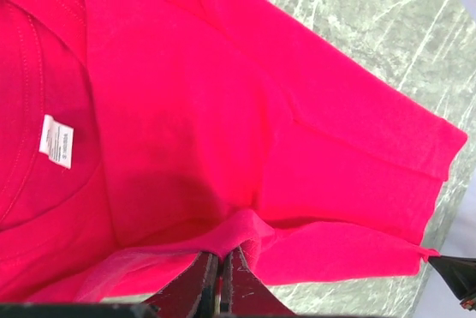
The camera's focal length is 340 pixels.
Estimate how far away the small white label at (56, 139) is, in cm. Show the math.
Real size ~ 2.5 cm
Edge pixels: (54, 162), (58, 122)
Apparent size = sqrt((58 - 54)**2 + (162 - 122)**2) = 40 px
Distance = focal length * real size / apparent size = 340 * 2.5 / 40 = 21.2 cm
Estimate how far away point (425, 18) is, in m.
0.42
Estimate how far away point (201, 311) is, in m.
0.08
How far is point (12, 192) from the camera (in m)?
0.22
